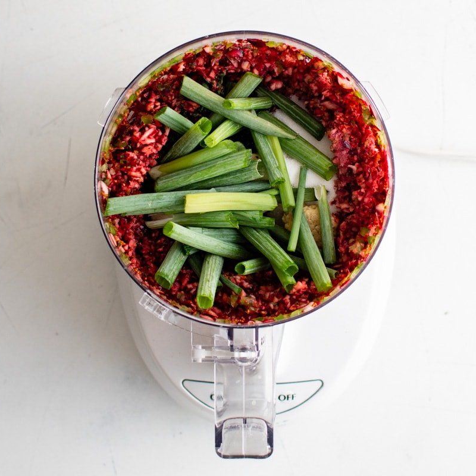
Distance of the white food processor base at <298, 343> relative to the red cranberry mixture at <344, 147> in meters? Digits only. 0.148
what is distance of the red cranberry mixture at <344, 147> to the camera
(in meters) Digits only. 0.593
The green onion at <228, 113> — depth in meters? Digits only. 0.582
